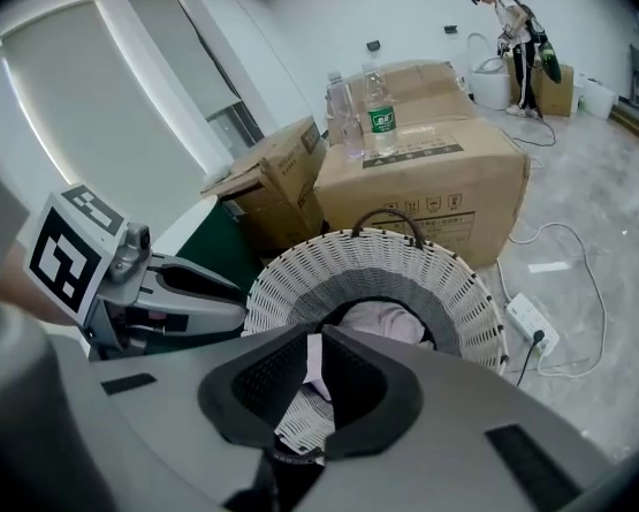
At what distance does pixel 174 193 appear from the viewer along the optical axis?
90.5cm

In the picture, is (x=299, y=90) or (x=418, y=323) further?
(x=299, y=90)

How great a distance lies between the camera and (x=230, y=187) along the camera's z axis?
2.067 feet

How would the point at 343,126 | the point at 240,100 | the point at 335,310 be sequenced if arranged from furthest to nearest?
the point at 240,100
the point at 335,310
the point at 343,126

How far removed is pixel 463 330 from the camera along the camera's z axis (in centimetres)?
24.3

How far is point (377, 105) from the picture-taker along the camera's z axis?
0.303 metres

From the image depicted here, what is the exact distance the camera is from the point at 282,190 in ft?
2.017

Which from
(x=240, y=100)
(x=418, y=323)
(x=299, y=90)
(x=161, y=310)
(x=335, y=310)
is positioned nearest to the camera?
(x=161, y=310)

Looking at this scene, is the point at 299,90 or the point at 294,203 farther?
the point at 299,90

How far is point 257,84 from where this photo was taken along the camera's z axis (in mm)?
1145

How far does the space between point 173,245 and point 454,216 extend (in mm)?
1109

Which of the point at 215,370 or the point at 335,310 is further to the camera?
the point at 335,310

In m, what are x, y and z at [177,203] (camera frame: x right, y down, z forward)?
(-0.944, -0.333, 0.935)

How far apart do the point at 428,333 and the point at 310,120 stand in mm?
1184

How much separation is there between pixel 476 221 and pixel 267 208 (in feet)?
2.355

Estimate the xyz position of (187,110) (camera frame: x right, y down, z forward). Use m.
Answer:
(-0.839, -0.900, 0.714)

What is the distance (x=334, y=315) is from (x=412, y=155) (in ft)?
1.687

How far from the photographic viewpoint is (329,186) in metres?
0.414

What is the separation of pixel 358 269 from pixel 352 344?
1.161 feet

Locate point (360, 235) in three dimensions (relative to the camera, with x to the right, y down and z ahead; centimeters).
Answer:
(8.1, -3.9, 33.4)

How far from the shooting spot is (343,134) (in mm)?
401

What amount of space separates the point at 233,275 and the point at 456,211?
0.714 m

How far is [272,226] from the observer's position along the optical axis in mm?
788
